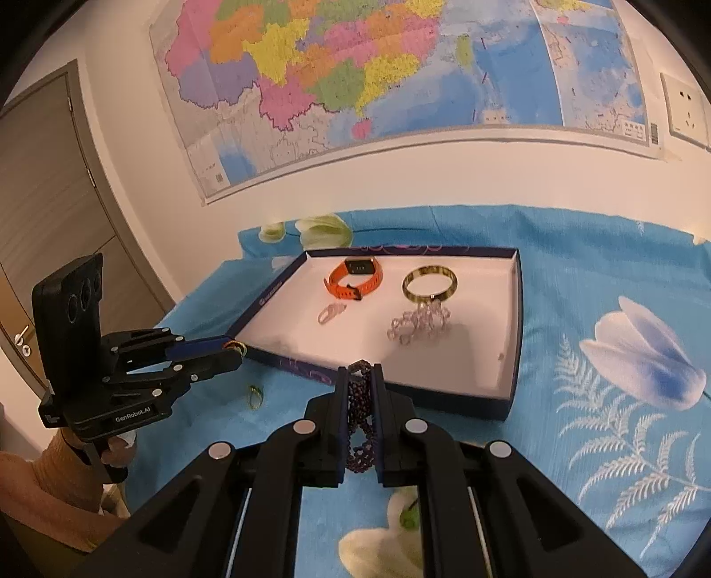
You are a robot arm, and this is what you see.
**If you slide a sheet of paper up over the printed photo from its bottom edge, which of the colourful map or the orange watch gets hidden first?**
The orange watch

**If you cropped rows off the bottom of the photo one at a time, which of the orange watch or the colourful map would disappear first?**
The orange watch

